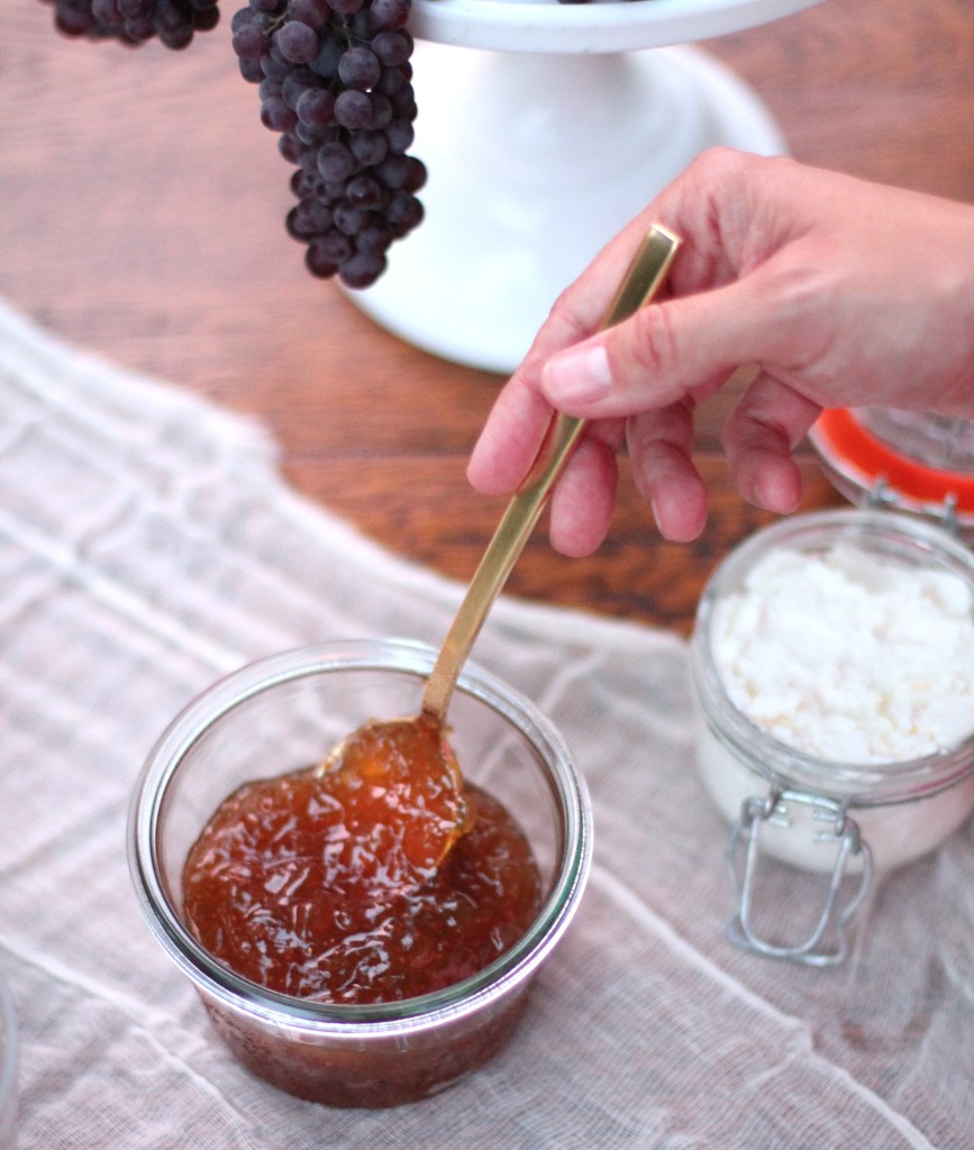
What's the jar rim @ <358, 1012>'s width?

102 millimetres

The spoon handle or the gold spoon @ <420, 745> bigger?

the gold spoon

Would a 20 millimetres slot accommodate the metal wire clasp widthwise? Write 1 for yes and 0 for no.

0

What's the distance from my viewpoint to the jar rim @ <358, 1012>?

425 millimetres

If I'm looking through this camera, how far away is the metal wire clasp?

494 millimetres

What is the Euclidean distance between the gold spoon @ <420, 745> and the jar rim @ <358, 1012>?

79 millimetres

